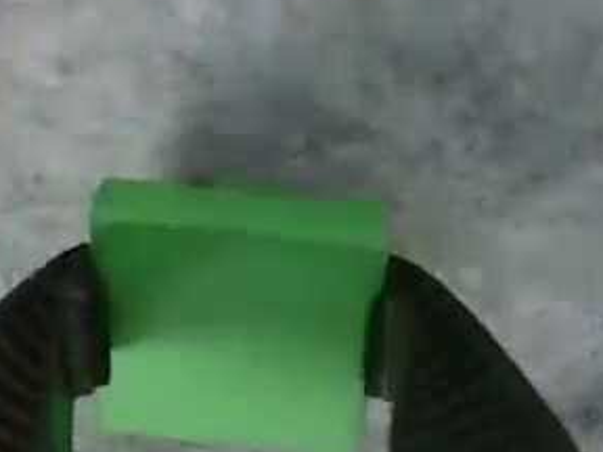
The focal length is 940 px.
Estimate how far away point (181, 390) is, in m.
0.129
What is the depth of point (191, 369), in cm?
12.7
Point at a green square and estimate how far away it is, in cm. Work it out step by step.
Position in the image: (237, 312)
Edges: (108, 309), (366, 330)
Size in the image = √((366 - 108)² + (330 - 309)²) = 259 px
True size ≈ 3.4 cm
Distance = focal length × true size / size in the image = 940 × 3.4 / 259 = 12.3 cm
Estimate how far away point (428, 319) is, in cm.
11.4
